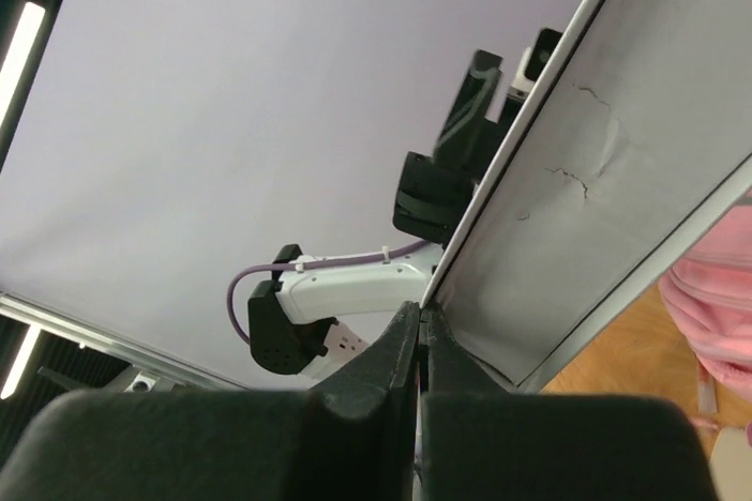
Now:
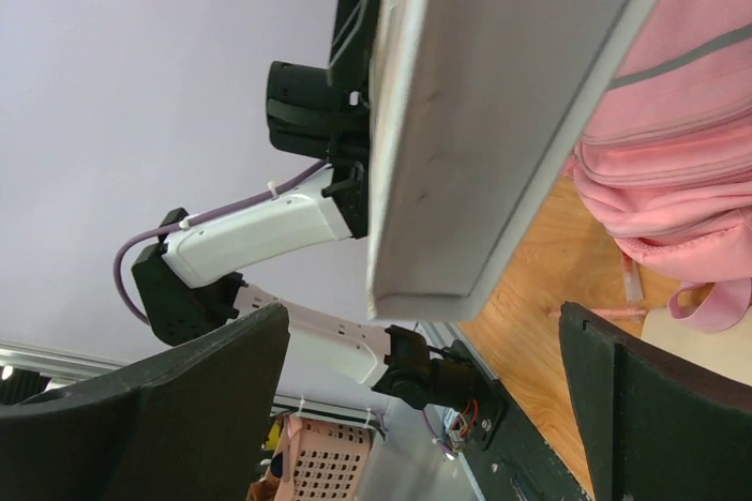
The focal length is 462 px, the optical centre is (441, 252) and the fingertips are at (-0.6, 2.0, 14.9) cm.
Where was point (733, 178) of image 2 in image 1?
out of view
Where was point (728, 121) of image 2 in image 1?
out of view
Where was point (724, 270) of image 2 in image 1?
out of view
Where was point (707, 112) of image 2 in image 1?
out of view
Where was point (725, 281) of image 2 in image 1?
out of view
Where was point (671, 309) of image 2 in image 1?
[748, 437]
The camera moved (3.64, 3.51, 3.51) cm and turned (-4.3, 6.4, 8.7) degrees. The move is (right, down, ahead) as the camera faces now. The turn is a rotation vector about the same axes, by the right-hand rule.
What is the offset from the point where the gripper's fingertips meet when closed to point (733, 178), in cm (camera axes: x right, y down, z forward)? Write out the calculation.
In image 1: out of view, so can't triangulate
Depth by eye ≈ 28.7 cm
Right of the camera ≈ 18.3 cm
Down from the camera ≈ -4.7 cm
From the fingertips = (right, down, depth) − fingertips = (18.3, -4.7, 28.7) − (-0.6, 2.0, 14.9) = (18.9, -6.7, 13.8) cm
Between the fingers? no
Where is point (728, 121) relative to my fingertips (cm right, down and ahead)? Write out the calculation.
In image 1: out of view, so can't triangulate
Depth by eye ≈ 27.8 cm
Right of the camera ≈ 17.5 cm
Down from the camera ≈ -8.0 cm
From the fingertips = (right, down, depth) − fingertips = (17.5, -8.0, 27.8) − (-0.6, 2.0, 14.9) = (18.1, -10.0, 12.9) cm
Between the fingers? no
